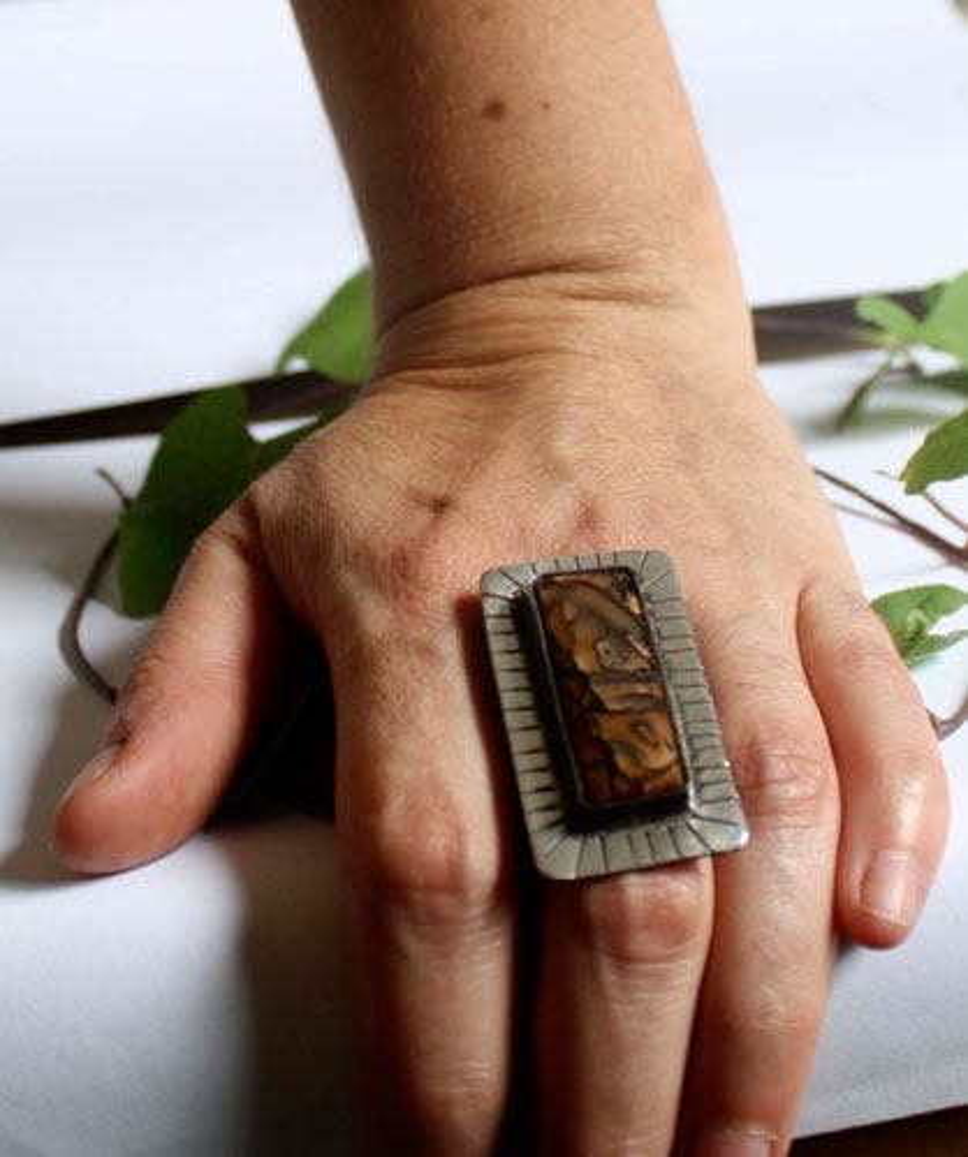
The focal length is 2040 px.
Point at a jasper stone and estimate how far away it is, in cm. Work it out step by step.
Position in the image: (610, 688)
Opposite edges: (577, 572), (640, 801)
Span in the image = √((640 - 577)² + (801 - 572)²) = 238 px
Physical span ≈ 3.3 cm
Distance = focal length · physical span / span in the image = 2040 · 3.3 / 238 = 28.3 cm
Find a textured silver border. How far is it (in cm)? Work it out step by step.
Position in the image: (686, 711)
Opposite edges: (552, 558), (658, 864)
Span in the image = √((658 - 552)² + (864 - 558)²) = 324 px
Physical span ≈ 4.5 cm
Distance = focal length · physical span / span in the image = 2040 · 4.5 / 324 = 28.3 cm
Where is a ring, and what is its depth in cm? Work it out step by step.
Position in the image: (607, 713)
Opposite edges: (559, 558), (654, 866)
Span in the image = √((654 - 559)² + (866 - 558)²) = 322 px
Physical span ≈ 4.5 cm
Distance = focal length · physical span / span in the image = 2040 · 4.5 / 322 = 28.5 cm
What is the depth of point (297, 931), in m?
0.30
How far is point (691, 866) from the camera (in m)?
0.28
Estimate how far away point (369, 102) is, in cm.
37.1
